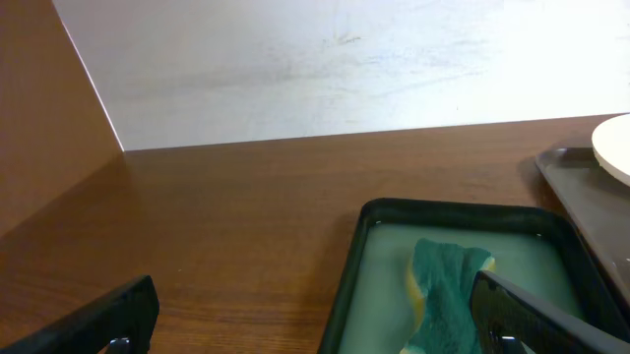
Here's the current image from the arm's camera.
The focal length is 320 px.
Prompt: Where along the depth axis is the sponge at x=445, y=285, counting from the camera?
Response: 256 mm

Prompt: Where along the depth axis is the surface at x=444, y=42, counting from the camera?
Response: 522 mm

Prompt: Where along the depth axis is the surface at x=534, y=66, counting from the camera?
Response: 519 mm

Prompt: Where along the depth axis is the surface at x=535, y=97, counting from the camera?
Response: 542 mm

